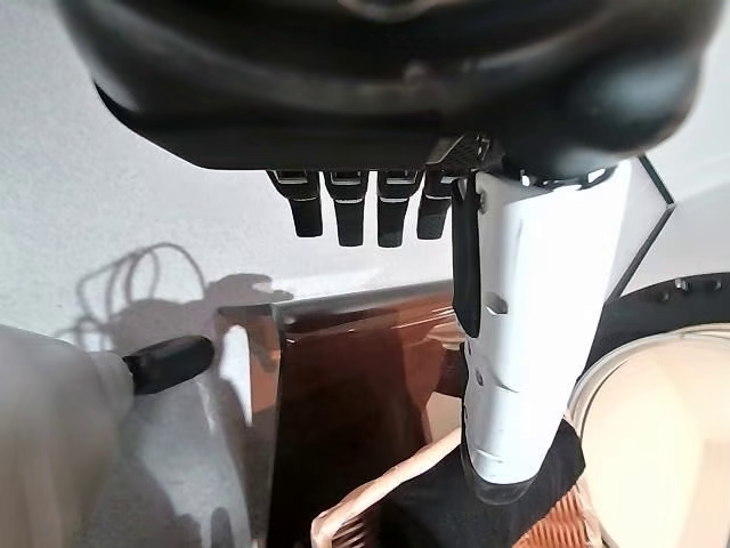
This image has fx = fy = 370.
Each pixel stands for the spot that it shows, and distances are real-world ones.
* **distance between the spot at pixel [152, 469] and the spot at pixel [629, 256]:** 50.4 inches
* **foreground pick, the spot at pixel [399, 260] vs the spot at pixel [629, 256]:** the spot at pixel [399, 260]
* **viewer distance to the spot at pixel [707, 304]:** 15.9 inches
* **the spot at pixel [220, 510] camera distance:** 20.3 inches
